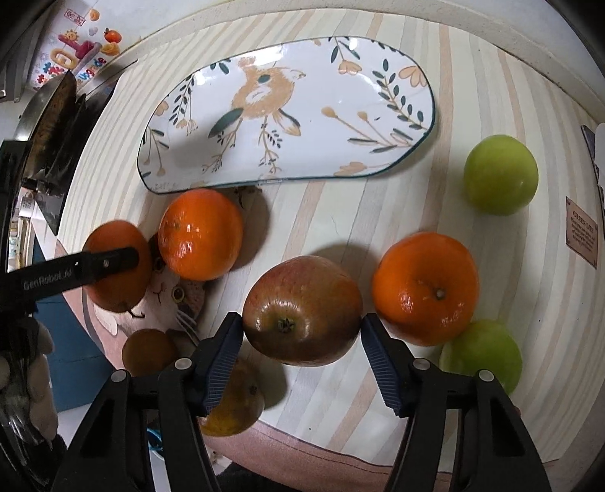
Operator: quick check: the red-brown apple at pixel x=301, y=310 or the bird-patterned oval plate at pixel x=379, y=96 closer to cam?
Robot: the red-brown apple
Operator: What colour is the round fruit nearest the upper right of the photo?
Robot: The fruit is light green.
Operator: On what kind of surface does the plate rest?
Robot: The plate rests on a light surface with beige, brown and grey stripes.
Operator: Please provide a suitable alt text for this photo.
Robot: A robotic gripper is positioned around a reddish-brown fruit, with other fruit and a decorated plate nearby.
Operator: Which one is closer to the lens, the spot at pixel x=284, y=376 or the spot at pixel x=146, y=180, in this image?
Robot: the spot at pixel x=284, y=376
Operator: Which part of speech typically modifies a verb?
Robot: An adverb
